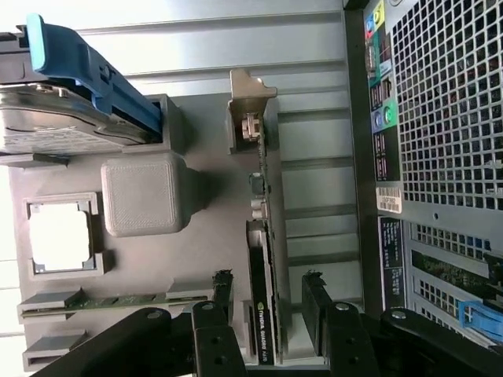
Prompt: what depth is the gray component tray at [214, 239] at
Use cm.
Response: Approximately 24.9 cm.

